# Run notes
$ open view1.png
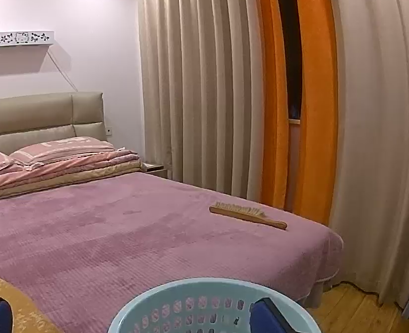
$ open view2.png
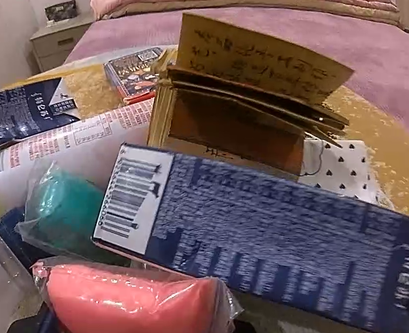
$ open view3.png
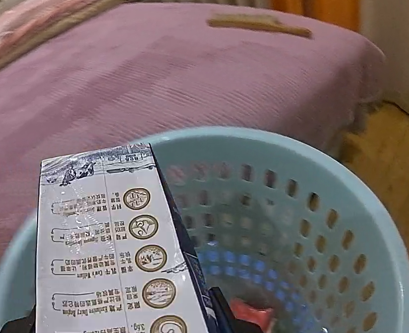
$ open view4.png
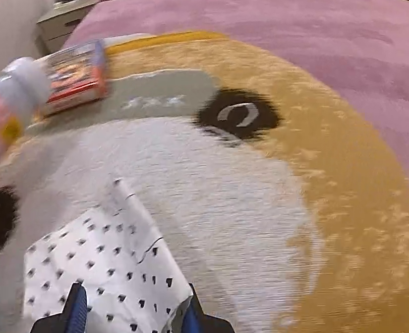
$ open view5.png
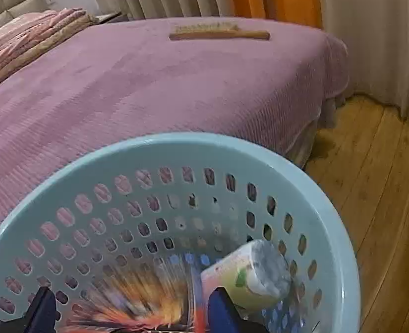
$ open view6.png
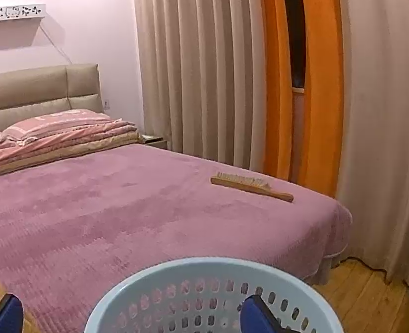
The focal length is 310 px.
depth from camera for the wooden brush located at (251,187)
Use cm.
114 centimetres.

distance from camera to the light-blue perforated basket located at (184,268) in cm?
38 centimetres from the camera.

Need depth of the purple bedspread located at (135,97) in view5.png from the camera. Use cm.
I'd say 71 centimetres.

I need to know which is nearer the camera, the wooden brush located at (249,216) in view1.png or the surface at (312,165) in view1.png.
Looks like the wooden brush located at (249,216) in view1.png.

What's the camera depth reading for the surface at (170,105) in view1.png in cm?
It's about 265 centimetres away.

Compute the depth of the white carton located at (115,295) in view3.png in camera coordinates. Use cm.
The white carton located at (115,295) in view3.png sits about 9 centimetres away.

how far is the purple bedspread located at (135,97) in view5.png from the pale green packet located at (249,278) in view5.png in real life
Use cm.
It's about 60 centimetres.

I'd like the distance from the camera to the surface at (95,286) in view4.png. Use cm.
12 centimetres, roughly.

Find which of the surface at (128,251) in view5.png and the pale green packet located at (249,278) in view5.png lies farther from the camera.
The surface at (128,251) in view5.png is the more distant one.

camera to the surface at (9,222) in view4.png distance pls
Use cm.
It's about 16 centimetres away.

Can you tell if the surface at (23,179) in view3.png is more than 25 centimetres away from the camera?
yes

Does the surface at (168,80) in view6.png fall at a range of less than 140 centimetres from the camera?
no

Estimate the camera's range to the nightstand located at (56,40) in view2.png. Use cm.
Roughly 179 centimetres from the viewpoint.

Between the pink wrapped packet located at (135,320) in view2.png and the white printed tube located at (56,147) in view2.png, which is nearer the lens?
the pink wrapped packet

